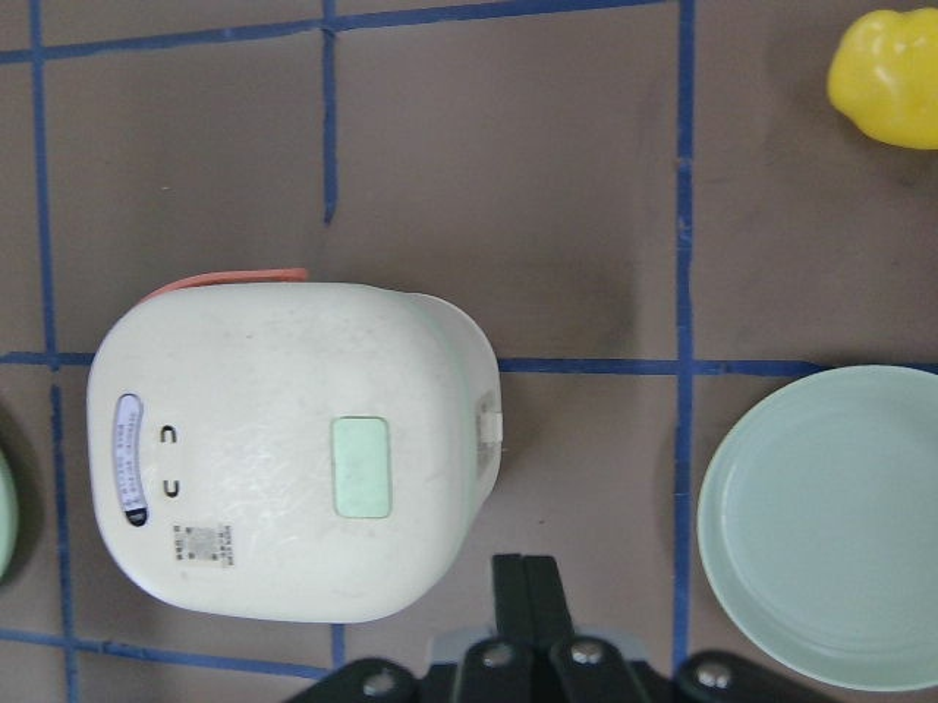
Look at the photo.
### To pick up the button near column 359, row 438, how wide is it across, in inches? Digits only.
1

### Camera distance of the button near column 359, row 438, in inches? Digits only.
12

